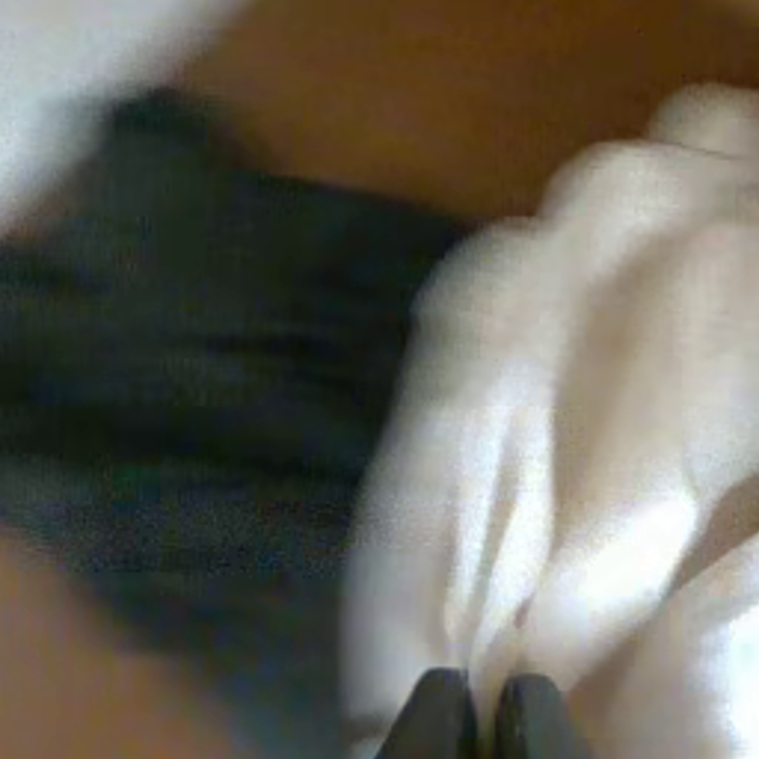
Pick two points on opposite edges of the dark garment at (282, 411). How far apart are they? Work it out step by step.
Physical size ≈ 16.4 cm
Edges: (95, 591), (444, 257)
Size in the image = √((444 - 95)² + (591 - 257)²) = 483 px
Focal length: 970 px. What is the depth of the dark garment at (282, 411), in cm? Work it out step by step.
Distance = focal length · physical size / size in the image = 970 · 16.4 / 483 = 32.9 cm
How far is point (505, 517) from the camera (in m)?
0.27
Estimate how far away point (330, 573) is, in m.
0.29
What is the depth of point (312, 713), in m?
0.28
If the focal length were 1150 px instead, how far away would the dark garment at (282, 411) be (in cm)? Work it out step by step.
Distance = focal length · physical size / size in the image = 1150 · 16.4 / 483 = 39.0 cm
